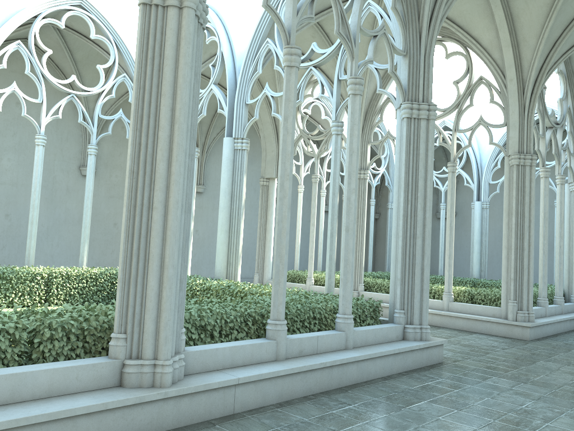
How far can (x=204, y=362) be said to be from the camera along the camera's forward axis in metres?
4.98

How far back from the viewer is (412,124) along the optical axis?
25.8 ft

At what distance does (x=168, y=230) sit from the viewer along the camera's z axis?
4.49 metres

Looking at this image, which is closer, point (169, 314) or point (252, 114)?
point (169, 314)

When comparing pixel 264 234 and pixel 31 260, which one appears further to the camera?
pixel 264 234

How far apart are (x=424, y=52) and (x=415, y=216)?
8.71 ft

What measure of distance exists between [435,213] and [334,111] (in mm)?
18551

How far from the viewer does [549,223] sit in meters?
22.5

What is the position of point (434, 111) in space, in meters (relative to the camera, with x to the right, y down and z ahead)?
(2.34, -1.65, 7.90)

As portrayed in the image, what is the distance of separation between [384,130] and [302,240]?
261 inches

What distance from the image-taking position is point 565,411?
555 cm

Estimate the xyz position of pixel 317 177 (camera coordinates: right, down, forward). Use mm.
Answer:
(966, -1197, 15722)

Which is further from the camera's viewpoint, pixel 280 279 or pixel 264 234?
pixel 264 234

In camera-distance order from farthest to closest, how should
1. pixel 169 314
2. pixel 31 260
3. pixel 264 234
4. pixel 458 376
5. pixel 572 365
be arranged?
pixel 264 234 > pixel 31 260 > pixel 572 365 > pixel 458 376 > pixel 169 314

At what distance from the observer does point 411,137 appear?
25.8ft

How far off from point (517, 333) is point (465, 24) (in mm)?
7040

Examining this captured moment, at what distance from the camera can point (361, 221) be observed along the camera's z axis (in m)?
14.3

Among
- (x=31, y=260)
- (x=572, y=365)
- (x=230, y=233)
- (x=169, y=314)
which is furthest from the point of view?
(x=31, y=260)

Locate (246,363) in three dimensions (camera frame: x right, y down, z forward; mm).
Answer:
(-433, 1603, 5374)

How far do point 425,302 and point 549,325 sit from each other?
221 inches

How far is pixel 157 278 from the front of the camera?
446 centimetres

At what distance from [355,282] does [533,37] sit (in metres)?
7.53

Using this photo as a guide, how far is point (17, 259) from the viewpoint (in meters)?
15.4
